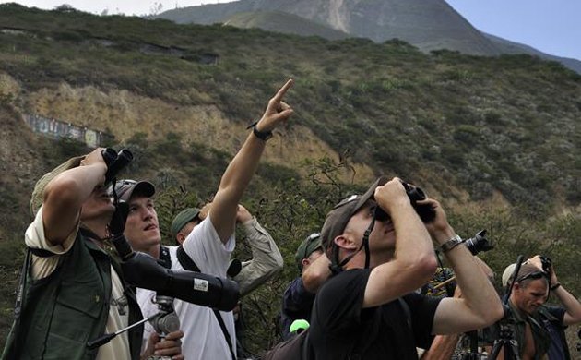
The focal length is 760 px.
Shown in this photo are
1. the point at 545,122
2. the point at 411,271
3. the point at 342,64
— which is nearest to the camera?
the point at 411,271

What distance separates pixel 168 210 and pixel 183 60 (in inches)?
1036

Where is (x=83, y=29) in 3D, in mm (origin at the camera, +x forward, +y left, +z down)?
(36062, 9803, -7140)

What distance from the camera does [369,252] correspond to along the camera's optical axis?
2.38 meters

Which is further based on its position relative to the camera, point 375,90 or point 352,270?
point 375,90

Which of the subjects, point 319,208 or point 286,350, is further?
point 319,208

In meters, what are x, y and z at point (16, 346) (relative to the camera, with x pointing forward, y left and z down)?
(2.28, 0.82, 0.50)

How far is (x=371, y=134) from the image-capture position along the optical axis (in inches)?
1206

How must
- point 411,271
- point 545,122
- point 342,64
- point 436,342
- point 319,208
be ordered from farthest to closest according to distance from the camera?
1. point 342,64
2. point 545,122
3. point 319,208
4. point 436,342
5. point 411,271

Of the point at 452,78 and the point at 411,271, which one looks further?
the point at 452,78

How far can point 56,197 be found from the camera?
2.25 m

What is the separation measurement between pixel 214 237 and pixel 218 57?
3583cm

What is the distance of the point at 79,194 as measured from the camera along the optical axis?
2275 millimetres

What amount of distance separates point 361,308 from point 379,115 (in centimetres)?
3158

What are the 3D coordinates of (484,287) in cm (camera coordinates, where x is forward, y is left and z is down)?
(244, -62, 34)

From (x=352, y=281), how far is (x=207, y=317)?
1.06 metres

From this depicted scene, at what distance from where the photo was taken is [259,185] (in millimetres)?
23094

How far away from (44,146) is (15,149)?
0.88m

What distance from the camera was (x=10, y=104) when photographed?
23188 millimetres

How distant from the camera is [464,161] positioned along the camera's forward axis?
99.3 feet

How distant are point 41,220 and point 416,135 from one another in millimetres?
30560

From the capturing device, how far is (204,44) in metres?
41.8

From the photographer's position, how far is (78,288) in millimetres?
2340
